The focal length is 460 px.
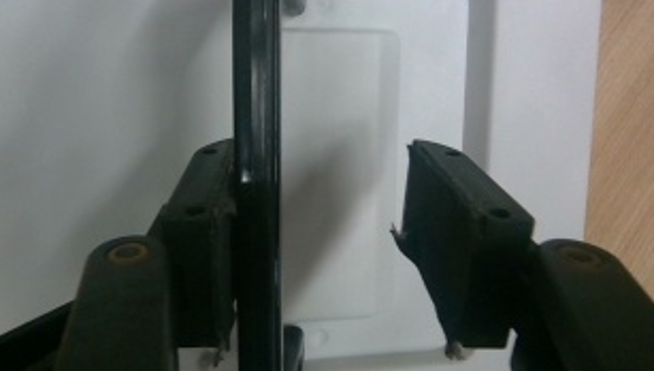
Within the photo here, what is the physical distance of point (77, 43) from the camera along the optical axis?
0.11 m

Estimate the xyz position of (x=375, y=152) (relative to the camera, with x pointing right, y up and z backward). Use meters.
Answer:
(0.014, 0.010, -0.135)

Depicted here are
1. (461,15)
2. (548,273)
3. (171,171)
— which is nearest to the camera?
(548,273)

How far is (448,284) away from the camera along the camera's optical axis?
0.280ft

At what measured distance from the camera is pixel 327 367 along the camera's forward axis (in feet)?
0.47

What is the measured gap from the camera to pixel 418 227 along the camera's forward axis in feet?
0.33

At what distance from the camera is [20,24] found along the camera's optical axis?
0.359 feet

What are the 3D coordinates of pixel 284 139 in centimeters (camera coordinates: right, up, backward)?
(-1.2, 1.3, -12.8)

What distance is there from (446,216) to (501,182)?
0.06m

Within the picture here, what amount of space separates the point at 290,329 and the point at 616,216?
0.417 feet

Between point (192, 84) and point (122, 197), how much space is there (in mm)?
36

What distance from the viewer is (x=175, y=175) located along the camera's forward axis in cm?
10.9

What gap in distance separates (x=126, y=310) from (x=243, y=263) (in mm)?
22

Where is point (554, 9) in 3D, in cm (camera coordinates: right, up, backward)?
(6.5, 5.0, -13.5)

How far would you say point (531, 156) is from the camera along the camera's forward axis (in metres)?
0.14

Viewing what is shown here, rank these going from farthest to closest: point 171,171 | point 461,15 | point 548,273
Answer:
point 461,15
point 171,171
point 548,273

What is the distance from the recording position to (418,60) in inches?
5.23

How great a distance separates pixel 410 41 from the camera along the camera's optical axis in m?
0.13

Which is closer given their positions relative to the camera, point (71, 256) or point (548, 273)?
point (548, 273)

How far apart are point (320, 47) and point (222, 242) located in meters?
0.07

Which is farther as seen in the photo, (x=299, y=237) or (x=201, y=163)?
(x=299, y=237)

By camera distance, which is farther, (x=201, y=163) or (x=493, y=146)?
(x=493, y=146)
